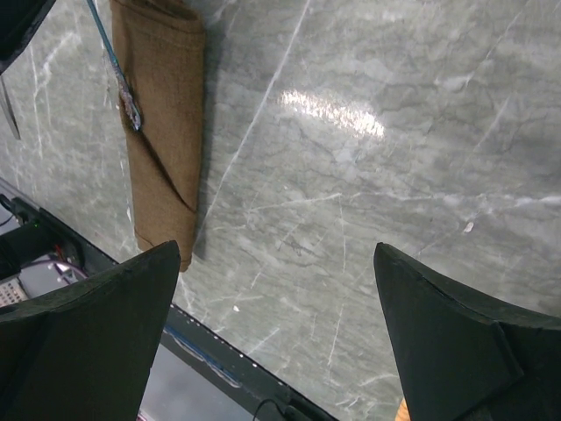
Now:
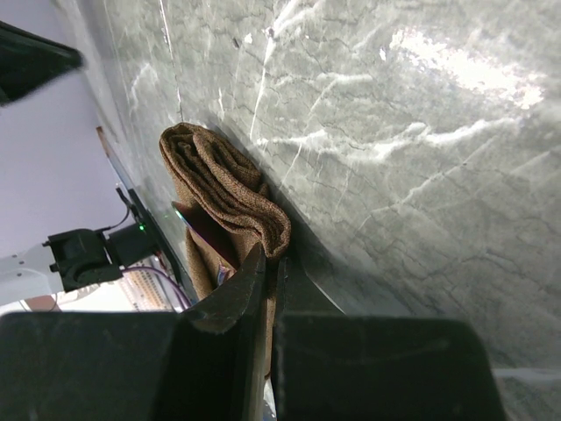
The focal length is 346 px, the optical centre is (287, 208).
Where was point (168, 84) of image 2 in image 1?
[93, 40]
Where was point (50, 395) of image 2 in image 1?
on the gripper
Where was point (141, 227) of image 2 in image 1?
[36, 225]
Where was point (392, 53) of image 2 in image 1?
out of view
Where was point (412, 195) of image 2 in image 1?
[230, 27]
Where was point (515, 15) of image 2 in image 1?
out of view
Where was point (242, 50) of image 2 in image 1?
out of view
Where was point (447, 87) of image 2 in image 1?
out of view
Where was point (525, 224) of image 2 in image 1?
[258, 17]
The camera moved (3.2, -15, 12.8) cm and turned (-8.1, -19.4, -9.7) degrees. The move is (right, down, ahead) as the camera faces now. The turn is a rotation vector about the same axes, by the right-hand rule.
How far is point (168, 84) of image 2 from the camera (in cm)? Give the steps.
Same point in image 1: (93, 40)
Lens distortion: small
Corrected for the turn = (93, 40) rotated by (8.1, 19.4, 9.7) degrees = (250, -23)
Parallax in y = -23 - 84 = -107 px
Pixels from centre = -23 - 208 = -231 px
Depth = (focal length * move down - pixels from centre * move ahead) / parallax = (346 * (-15) - (-231) * 12.8) / (-107) = (-5190 - (-2956.8)) / (-107) = -2233.2 / (-107) = 20.9 cm
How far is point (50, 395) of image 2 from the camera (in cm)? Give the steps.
Same point in image 1: it moves with the camera, so can't triangulate
Depth ~ 2.9 cm
